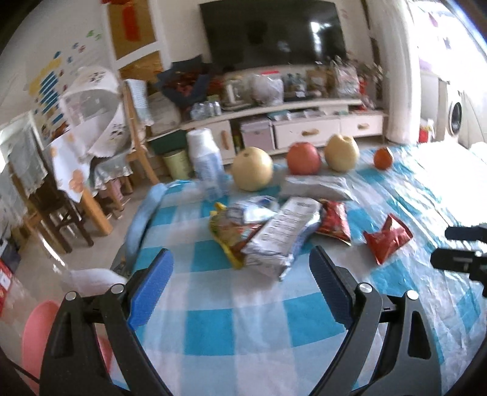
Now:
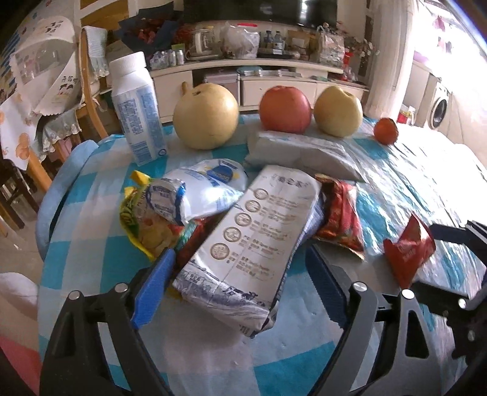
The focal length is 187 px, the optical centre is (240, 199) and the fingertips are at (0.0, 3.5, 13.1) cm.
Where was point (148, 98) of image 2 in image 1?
[215, 159]
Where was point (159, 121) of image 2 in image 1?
[222, 173]
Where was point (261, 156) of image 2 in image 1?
[287, 192]
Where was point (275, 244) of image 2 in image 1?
[292, 233]
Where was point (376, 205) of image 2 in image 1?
[365, 214]
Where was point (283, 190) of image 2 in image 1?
[298, 209]
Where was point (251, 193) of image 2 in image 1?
[281, 211]
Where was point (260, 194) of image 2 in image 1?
[286, 212]
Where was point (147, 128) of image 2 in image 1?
[216, 178]
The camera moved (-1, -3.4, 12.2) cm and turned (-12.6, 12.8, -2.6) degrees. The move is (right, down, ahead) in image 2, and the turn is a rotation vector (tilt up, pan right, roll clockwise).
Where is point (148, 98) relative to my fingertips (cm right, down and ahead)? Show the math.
Match in image 1: (215, 159)
Lens distortion: too large to triangulate
Depth by eye ≈ 15.7 cm
Right of the camera ≈ -9.6 cm
Down from the camera ≈ -10.4 cm
From the fingertips = (right, down, depth) − fingertips = (-9.6, -10.4, 15.7) − (0.0, 3.5, 13.1) = (-9.6, -13.9, 2.6) cm
Would the fingertips close on that exact spot? no
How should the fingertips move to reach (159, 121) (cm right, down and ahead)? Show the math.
Match in image 1: (222, 173)
Lens distortion: too large to triangulate
Depth by eye ≈ 18.5 cm
Right of the camera ≈ -9.2 cm
Down from the camera ≈ -8.8 cm
From the fingertips = (right, down, depth) − fingertips = (-9.2, -8.8, 18.5) − (0.0, 3.5, 13.1) = (-9.2, -12.3, 5.4) cm
Would the fingertips close on that exact spot? no
